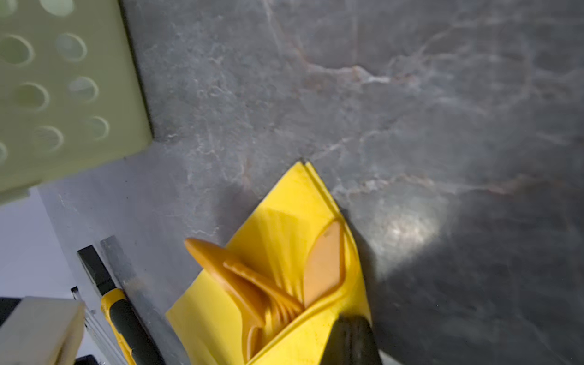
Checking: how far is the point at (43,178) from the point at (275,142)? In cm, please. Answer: 9.4
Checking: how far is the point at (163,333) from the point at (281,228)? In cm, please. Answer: 22.6
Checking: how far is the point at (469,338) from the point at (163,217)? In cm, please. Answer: 16.8
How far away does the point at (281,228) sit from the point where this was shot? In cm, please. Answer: 10.7
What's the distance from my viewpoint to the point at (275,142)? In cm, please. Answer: 9.9
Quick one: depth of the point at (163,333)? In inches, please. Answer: 11.2
